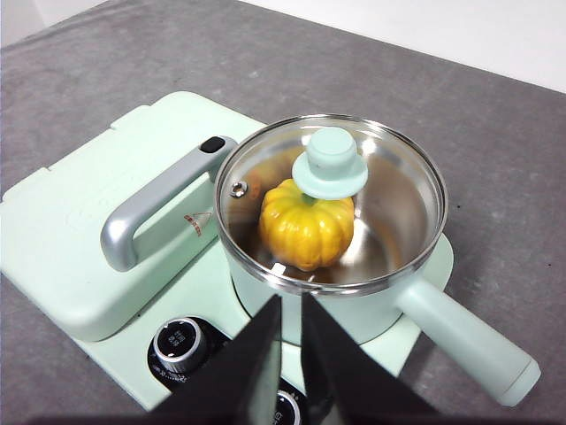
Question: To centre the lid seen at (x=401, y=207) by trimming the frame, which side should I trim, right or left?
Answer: left

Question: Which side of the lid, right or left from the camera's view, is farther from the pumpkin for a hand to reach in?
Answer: right

